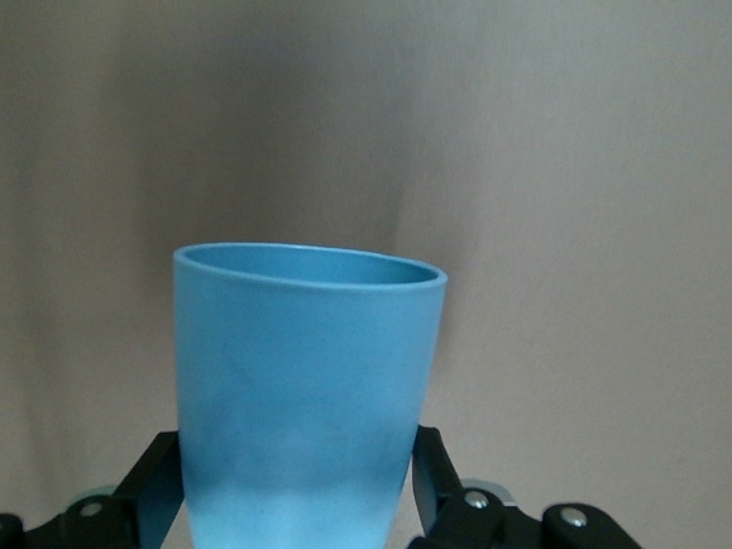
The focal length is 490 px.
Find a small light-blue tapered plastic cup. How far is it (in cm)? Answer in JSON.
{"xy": [306, 342], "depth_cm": 10.9}
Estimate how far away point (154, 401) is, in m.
0.211
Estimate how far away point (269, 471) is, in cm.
11.8
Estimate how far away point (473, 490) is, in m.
0.121
